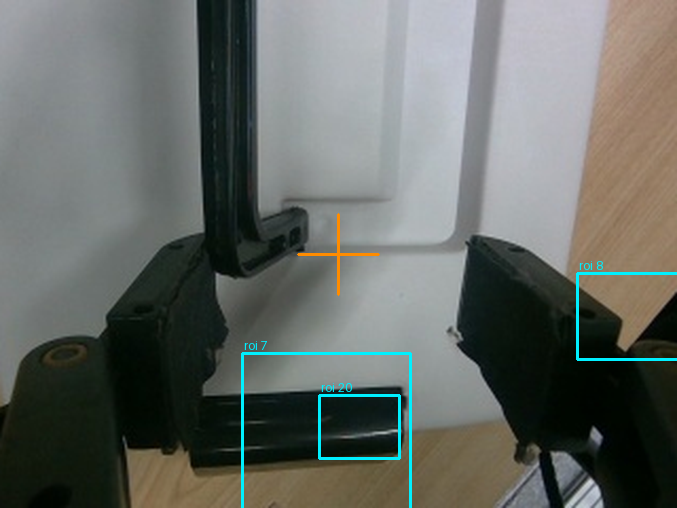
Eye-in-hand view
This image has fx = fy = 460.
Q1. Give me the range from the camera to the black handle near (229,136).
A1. 7.3 cm

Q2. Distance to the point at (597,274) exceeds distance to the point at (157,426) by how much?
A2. 11.1 cm

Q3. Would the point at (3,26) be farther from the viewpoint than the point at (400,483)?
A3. no

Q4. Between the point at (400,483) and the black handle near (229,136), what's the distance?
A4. 16.6 cm

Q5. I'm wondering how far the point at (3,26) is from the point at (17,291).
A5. 6.9 cm

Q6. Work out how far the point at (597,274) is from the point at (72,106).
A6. 18.7 cm

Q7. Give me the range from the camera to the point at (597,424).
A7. 7.8 cm

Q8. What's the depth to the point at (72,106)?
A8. 11.5 cm

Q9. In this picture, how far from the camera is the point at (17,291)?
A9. 12.1 cm

